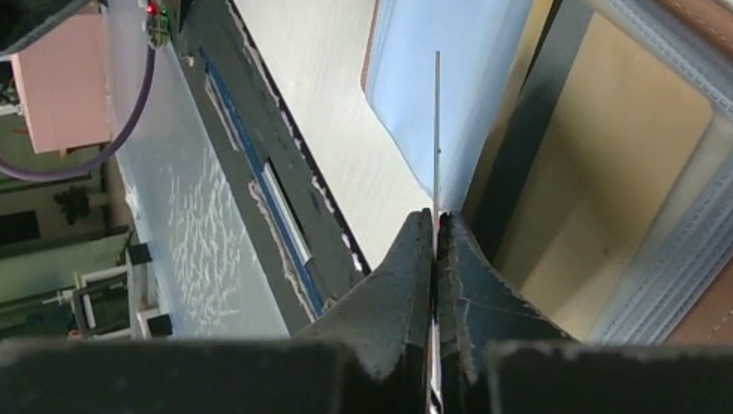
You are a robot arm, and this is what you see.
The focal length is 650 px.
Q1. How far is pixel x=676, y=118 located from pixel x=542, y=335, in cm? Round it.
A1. 6 cm

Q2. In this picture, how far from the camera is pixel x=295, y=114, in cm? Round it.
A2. 33 cm

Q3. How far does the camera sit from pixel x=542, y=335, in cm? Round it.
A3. 8 cm

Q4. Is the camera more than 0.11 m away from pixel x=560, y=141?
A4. yes

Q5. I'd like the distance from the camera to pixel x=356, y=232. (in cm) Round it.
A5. 29 cm

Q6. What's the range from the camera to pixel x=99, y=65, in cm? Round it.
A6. 95 cm

